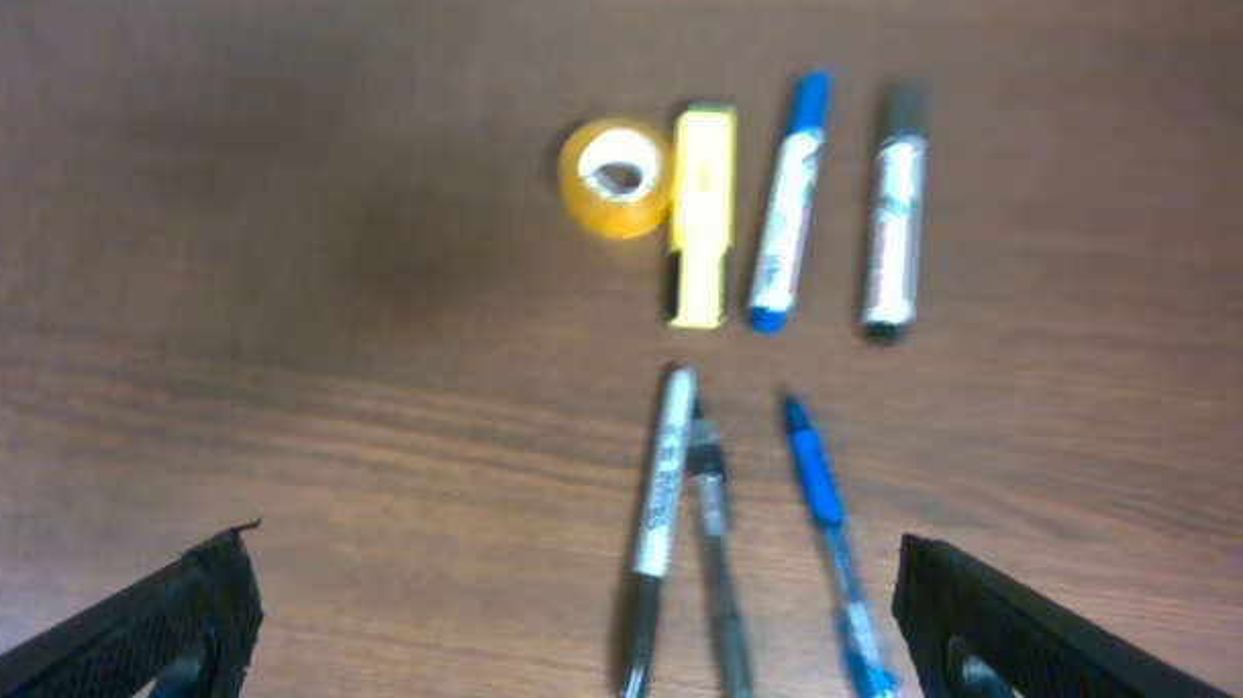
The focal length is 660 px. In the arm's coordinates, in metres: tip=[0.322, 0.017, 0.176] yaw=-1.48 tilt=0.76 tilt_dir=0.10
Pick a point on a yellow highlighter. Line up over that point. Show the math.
Yellow highlighter: pixel (705, 125)
Spot straight below the gripper: (591, 564)
Error right in the picture ~ 0.056 m
Error up in the picture ~ 0.203 m
Picture right, in the arm's axes = (cos(yaw), sin(yaw)) = (cos(-1.48), sin(-1.48)) = (0.091, -0.996)
Picture up, in the arm's axes = (-sin(yaw), cos(yaw)) = (0.996, 0.091)
Move = error right * picture right + error up * picture up = 0.056 * (0.091, -0.996) + 0.203 * (0.996, 0.091) = (0.207, -0.037) m
Target = tip + move = (0.322, 0.017) + (0.207, -0.037) = (0.529, -0.020) m
Distance to move = sqrt(0.207**2 + (-0.037)**2) = 0.210 m
Lined up before moving (within 0.02 m)? 0.210 >= 0.02, so no
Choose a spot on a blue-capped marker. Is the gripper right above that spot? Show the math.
Blue-capped marker: pixel (774, 290)
Spot straight below the gripper: (591, 564)
Error right in the picture ~ 0.082 m
Error up in the picture ~ 0.115 m
Picture right, in the arm's axes = (cos(yaw), sin(yaw)) = (cos(-1.48), sin(-1.48)) = (0.091, -0.996)
Picture up, in the arm's axes = (-sin(yaw), cos(yaw)) = (0.996, 0.091)
Move = error right * picture right + error up * picture up = 0.082 * (0.091, -0.996) + 0.115 * (0.996, 0.091) = (0.122, -0.071) m
Target = tip + move = (0.322, 0.017) + (0.122, -0.071) = (0.444, -0.054) m
Distance to move = sqrt(0.122**2 + (-0.071)**2) = 0.141 m
Lined up (within 0.02 m)? 0.141 >= 0.02, so no
